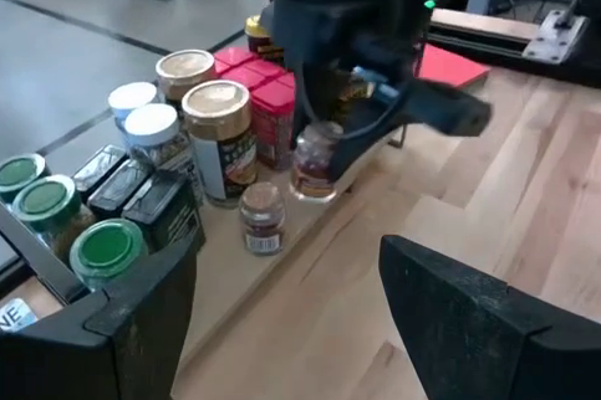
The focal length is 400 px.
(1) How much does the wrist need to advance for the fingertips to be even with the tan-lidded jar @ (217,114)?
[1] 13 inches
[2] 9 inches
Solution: [2] 9 inches
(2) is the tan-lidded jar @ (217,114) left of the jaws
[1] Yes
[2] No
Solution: [1] Yes
